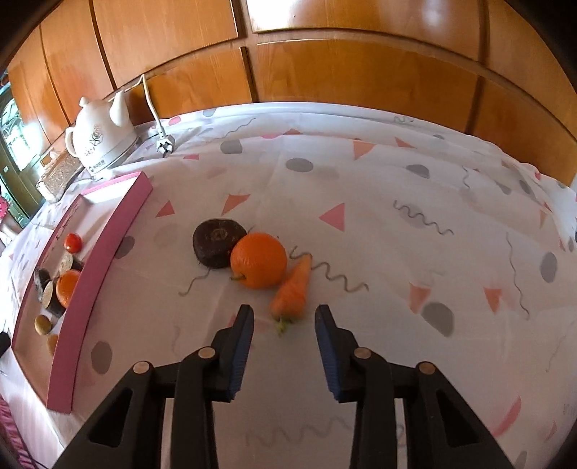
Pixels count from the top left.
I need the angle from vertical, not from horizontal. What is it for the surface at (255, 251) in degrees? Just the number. 72
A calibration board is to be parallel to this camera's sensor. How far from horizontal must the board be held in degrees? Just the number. 39
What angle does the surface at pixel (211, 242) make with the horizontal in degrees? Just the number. 13
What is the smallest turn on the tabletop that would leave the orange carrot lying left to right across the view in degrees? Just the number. 68
